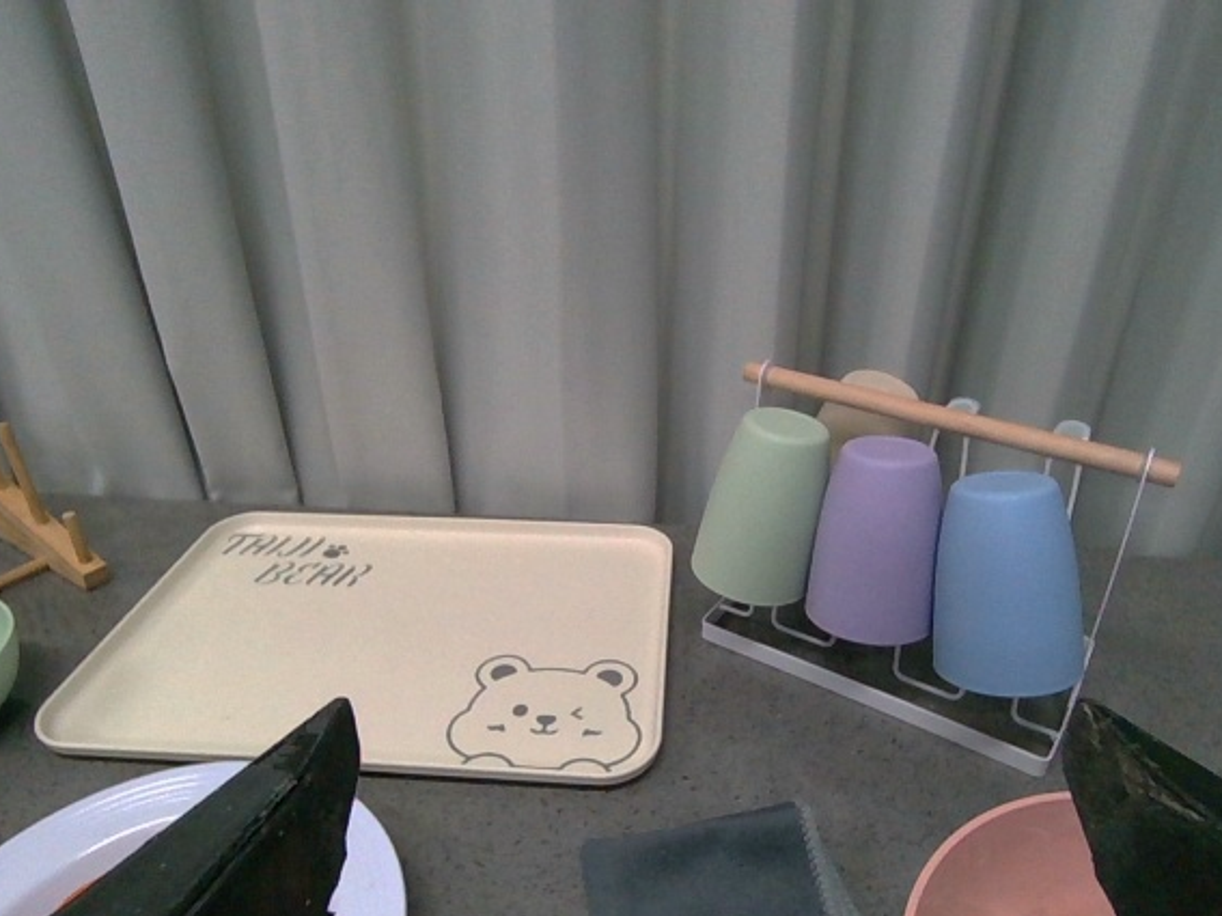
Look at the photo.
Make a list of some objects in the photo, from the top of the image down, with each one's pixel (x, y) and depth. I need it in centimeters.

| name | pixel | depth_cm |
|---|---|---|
| green cup | [753, 546] | 52.6 |
| purple cup | [873, 550] | 48.3 |
| blue cup | [1007, 617] | 44.8 |
| cream tray | [503, 649] | 59.0 |
| cup drying rack | [901, 684] | 54.0 |

